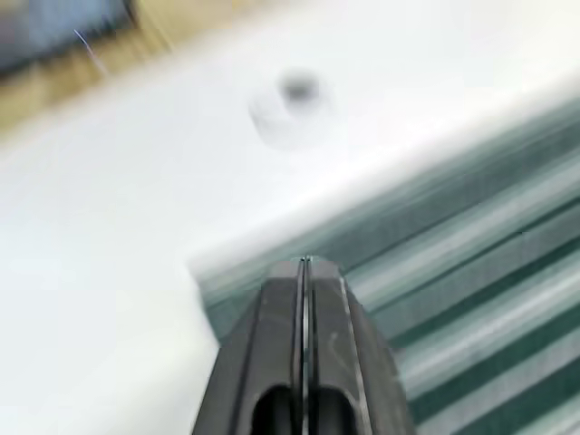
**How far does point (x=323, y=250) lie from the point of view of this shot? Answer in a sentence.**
The distance between the camera and point (x=323, y=250) comes out to 0.140 metres.

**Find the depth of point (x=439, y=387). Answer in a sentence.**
The distance between the camera and point (x=439, y=387) comes out to 0.106 metres.

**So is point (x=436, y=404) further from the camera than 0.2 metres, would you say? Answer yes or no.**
no

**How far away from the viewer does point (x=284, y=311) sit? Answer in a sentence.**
Measured from the camera, point (x=284, y=311) is 0.068 metres away.

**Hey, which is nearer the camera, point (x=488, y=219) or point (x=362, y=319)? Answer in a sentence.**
Of the two, point (x=488, y=219) and point (x=362, y=319), the one nearest the camera is point (x=362, y=319).

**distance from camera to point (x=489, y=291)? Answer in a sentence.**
Point (x=489, y=291) sits 0.120 metres from the camera.

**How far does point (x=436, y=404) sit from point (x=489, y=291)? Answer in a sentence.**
The vector from point (x=489, y=291) to point (x=436, y=404) has a length of 0.053 metres.

